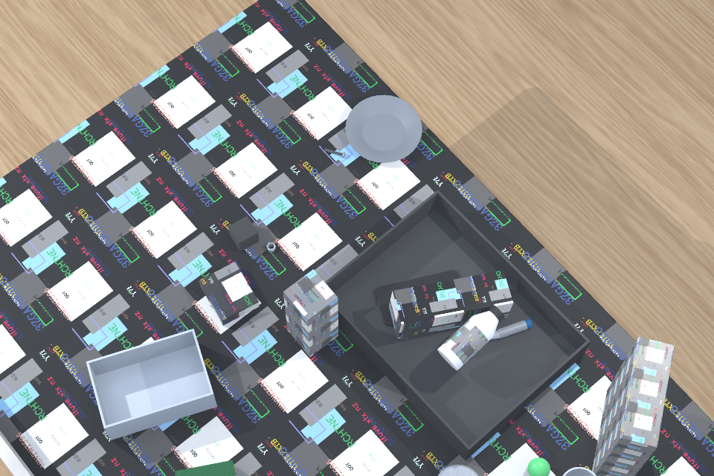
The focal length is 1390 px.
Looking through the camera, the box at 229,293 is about 2.6 metres away.
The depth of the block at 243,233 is 2.6 metres.
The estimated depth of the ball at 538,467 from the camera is 2.4 metres.
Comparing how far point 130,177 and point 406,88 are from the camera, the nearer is point 130,177.
